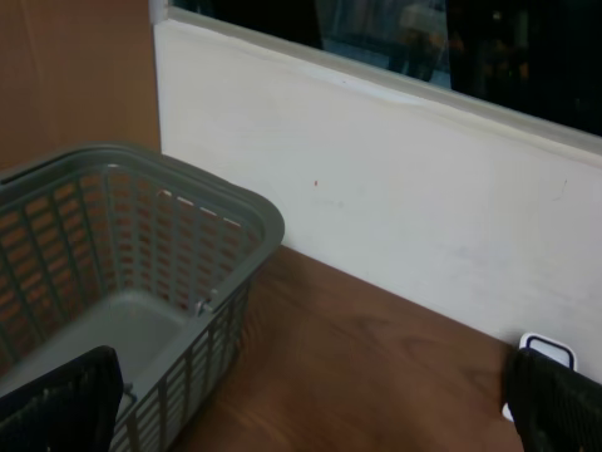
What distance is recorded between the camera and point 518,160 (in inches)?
22.10

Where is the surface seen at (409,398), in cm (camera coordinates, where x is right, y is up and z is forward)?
(16.6, -26.4, 61.5)

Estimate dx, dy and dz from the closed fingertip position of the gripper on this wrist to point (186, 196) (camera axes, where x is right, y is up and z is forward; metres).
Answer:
(-0.145, 0.071, 0.421)

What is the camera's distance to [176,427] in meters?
0.472

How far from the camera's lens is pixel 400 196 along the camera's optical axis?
26.47 inches

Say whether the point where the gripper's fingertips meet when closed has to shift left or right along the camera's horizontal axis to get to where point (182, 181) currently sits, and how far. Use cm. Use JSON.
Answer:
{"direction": "left", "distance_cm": 14.8}

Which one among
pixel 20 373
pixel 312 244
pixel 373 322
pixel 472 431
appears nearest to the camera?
pixel 20 373

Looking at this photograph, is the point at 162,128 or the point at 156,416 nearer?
the point at 156,416

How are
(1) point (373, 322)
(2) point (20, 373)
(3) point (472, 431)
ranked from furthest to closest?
1. (1) point (373, 322)
2. (3) point (472, 431)
3. (2) point (20, 373)

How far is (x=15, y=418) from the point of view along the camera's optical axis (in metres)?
0.066

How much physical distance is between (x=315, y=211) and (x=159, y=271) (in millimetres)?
297

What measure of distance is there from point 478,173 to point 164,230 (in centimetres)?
45.9

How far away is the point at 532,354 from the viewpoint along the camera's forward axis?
84 mm

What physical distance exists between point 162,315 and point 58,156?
0.291m

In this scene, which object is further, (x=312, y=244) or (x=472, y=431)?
(x=312, y=244)

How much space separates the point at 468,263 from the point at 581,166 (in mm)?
227

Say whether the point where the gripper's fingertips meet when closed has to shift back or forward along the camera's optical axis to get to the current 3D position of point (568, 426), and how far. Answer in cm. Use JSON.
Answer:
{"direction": "back", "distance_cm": 2.4}

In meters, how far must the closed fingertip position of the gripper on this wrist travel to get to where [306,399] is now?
0.543

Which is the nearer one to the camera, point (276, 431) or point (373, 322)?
point (276, 431)

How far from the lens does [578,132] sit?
1.833ft

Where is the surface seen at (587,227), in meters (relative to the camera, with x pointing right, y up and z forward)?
(0.410, -0.003, 0.567)

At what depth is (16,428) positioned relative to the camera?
0.217 ft

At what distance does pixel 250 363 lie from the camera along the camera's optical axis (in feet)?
2.050

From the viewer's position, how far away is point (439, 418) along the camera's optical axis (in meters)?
0.597

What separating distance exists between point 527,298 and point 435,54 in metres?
0.421

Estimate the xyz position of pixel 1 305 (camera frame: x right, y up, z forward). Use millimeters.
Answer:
(-352, -94, 483)

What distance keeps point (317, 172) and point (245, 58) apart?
22.3cm
